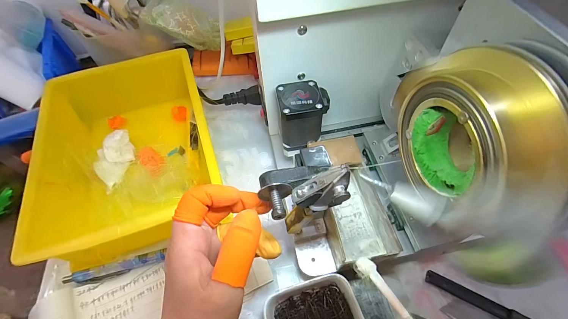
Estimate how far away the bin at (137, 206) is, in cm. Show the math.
Edge pixels: (114, 63), (112, 259)
Actual size ~ 23.5 cm
Size in pixels = sqrt((114 - 112)**2 + (259 - 63)**2) = 196 px
Focal length ~ 270 px
Distance = focal length * actual size / size in pixels = 270 * 23.5 / 196 = 32.4 cm
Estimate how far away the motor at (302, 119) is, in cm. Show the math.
Edge pixels: (303, 80), (303, 148)
Actual size ~ 6.9 cm
Size in pixels = 148 - 80 = 68 px
Distance = focal length * actual size / size in pixels = 270 * 6.9 / 68 = 27.4 cm
